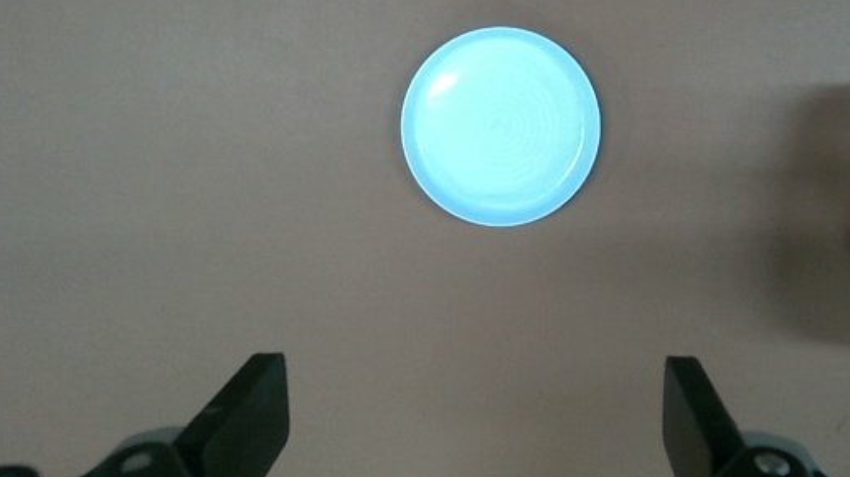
Is the light blue plate's width bigger than 3.8 in? (yes/no) Answer: yes
